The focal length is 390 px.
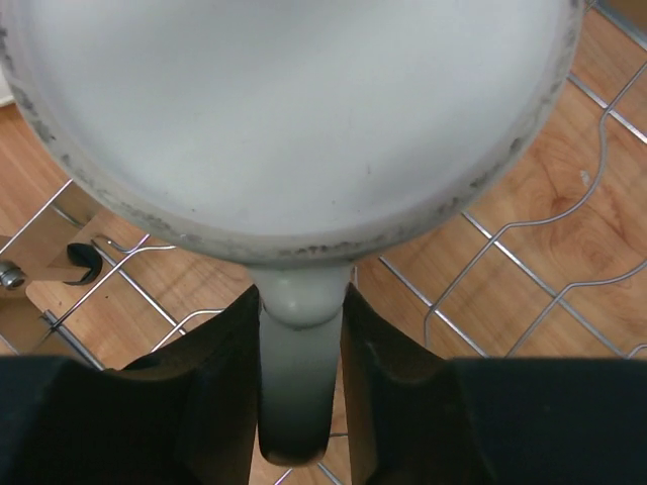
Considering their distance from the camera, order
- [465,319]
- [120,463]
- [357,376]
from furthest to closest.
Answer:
[465,319]
[357,376]
[120,463]

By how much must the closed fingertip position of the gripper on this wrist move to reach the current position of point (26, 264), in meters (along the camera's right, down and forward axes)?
(-0.113, -0.010, 0.009)

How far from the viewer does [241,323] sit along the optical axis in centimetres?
10.3

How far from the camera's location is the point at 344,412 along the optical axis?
21.0 centimetres

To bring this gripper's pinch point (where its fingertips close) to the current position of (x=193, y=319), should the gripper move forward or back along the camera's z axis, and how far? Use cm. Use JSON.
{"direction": "forward", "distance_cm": 6.6}

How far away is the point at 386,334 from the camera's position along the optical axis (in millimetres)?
93

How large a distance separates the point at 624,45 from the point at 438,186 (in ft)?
0.820

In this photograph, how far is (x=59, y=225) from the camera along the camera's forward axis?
159 millimetres

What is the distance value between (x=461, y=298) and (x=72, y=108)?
0.199 meters

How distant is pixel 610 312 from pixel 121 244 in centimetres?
27.5

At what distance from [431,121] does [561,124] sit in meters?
0.200

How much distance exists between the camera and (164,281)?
0.218m

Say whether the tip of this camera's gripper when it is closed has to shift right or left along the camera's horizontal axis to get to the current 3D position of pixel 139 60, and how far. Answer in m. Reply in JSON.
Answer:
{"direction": "left", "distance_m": 0.027}

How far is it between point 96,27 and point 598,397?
92mm

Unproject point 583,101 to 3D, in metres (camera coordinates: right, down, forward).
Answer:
(0.154, -0.081, 0.227)

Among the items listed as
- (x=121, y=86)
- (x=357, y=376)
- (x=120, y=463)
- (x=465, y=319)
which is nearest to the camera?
(x=120, y=463)

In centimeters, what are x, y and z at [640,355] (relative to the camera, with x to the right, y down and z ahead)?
(17.5, 6.3, 21.3)

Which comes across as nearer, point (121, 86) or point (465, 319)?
point (121, 86)

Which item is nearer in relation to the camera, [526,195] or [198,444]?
[198,444]

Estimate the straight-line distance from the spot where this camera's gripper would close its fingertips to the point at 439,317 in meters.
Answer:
0.100

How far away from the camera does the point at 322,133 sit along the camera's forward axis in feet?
0.236

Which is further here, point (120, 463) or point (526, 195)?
point (526, 195)

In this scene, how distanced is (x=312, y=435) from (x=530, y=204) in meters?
0.188

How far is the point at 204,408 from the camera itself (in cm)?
7.3

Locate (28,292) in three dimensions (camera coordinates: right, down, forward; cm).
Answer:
(-16.2, 2.9, 21.6)

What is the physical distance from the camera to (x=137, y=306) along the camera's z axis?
0.216 meters

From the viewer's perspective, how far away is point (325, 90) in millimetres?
73
